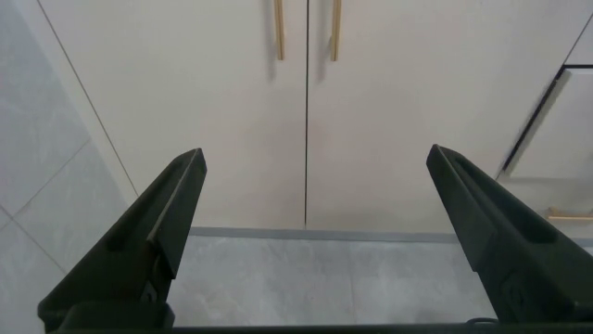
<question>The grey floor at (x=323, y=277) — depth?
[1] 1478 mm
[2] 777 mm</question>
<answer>2</answer>
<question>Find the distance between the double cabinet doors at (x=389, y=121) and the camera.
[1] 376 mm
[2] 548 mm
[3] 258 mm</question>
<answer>2</answer>
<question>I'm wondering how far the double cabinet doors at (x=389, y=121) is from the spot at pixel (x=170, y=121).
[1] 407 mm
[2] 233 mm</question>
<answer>1</answer>
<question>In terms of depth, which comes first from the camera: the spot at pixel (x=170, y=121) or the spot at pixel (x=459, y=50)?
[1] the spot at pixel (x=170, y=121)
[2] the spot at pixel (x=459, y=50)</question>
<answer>2</answer>
